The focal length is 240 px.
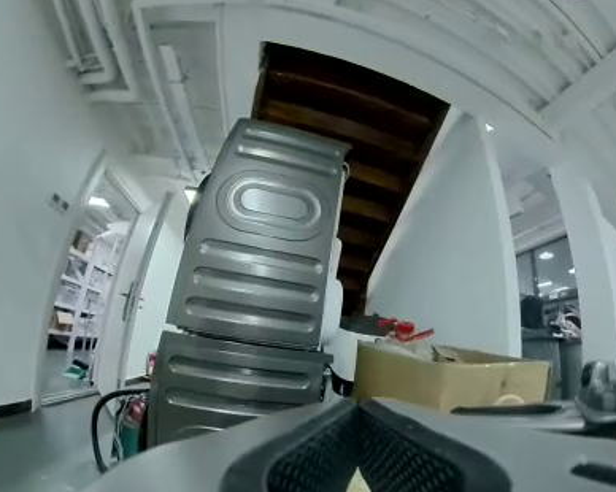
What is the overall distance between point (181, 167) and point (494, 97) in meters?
2.531

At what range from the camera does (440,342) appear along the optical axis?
116.3cm

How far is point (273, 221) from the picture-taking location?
2.659ft

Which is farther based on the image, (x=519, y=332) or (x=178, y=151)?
(x=178, y=151)

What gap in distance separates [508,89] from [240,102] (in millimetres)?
1737

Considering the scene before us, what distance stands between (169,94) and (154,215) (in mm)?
1285

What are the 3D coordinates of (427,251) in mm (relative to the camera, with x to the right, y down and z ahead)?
(827, 21, 1537)

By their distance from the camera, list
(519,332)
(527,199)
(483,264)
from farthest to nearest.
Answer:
1. (527,199)
2. (483,264)
3. (519,332)

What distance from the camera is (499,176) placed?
1079 millimetres

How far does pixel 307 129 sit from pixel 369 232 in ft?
3.279

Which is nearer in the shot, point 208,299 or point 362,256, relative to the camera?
point 208,299

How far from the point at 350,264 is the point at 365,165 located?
2.905 feet

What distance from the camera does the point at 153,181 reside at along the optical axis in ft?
7.712

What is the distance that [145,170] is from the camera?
2260 millimetres

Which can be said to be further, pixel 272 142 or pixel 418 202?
pixel 418 202

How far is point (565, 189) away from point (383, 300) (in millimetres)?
1800

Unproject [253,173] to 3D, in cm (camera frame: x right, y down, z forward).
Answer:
(-19.5, -25.5, 86.0)

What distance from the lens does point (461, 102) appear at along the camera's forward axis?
120.9 cm

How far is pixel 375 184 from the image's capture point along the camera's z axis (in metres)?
1.736

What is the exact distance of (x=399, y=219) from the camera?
2.036 m

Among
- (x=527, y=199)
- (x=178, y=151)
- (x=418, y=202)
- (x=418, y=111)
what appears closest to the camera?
(x=418, y=111)

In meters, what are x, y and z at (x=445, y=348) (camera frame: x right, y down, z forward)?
(0.650, 0.484, 0.952)

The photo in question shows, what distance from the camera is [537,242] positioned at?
13.538 feet
